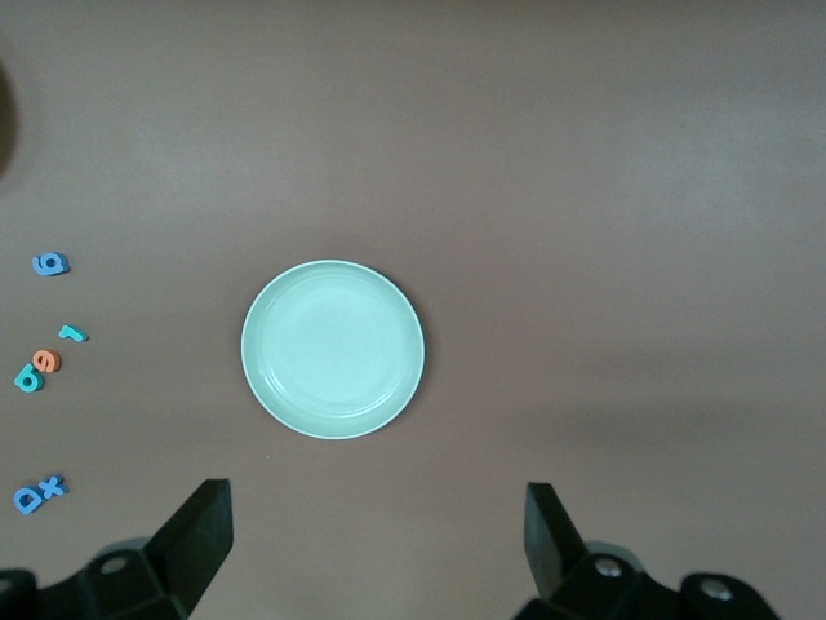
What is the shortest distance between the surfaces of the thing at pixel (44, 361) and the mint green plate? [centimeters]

22.3 cm.

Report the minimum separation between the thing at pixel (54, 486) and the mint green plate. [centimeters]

27.3 cm.

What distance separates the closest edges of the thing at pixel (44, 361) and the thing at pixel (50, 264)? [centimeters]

8.7 cm.

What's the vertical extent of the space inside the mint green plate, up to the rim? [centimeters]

1.9 cm.

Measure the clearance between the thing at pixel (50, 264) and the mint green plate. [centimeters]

21.3 cm.

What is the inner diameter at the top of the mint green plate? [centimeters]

18.9 cm.

